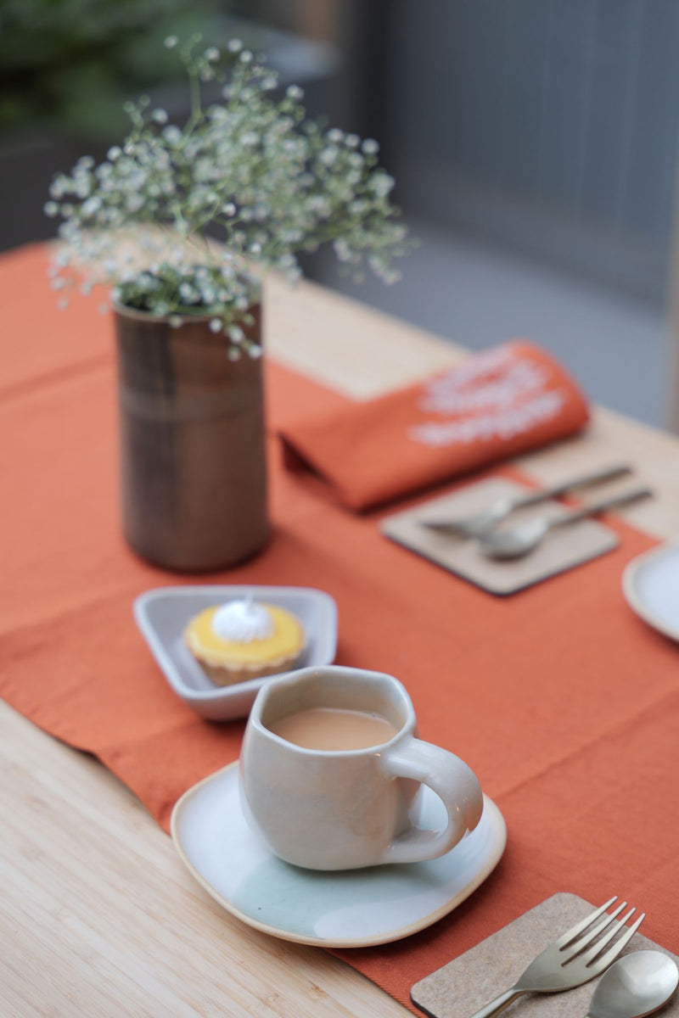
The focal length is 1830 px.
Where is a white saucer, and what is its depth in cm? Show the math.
Position in the image: (325, 892)
Edge pixels: (182, 855), (474, 889)
Apparent span = √((474 - 182)² + (889 - 855)²) = 294 px
Physical span ≈ 14.1 cm
Distance from the camera = focal length × physical span / apparent span = 1830 × 14.1 / 294 = 87.8 cm
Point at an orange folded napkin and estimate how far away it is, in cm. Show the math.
Position in the image: (440, 426)
Edge pixels: (290, 468), (575, 386)
Apparent span = √((575 - 290)² + (468 - 386)²) = 297 px
Physical span ≈ 19.8 cm
Distance from the camera = focal length × physical span / apparent span = 1830 × 19.8 / 297 = 122.0 cm
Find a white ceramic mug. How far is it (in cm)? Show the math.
Position in the image: (349, 780)
Edge pixels: (245, 735), (471, 829)
Apparent span = √((471 - 245)² + (829 - 735)²) = 245 px
Physical span ≈ 11.4 cm
Distance from the camera = focal length × physical span / apparent span = 1830 × 11.4 / 245 = 85.2 cm
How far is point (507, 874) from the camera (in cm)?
89.1
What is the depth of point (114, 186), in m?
1.038
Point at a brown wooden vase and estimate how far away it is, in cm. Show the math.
Position in the image: (189, 443)
Edge pixels: (167, 321), (205, 569)
Apparent span = √((205 - 167)² + (569 - 321)²) = 251 px
Physical span ≈ 14.8 cm
Distance from the camera = focal length × physical span / apparent span = 1830 × 14.8 / 251 = 107.9 cm
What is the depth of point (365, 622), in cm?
106.0
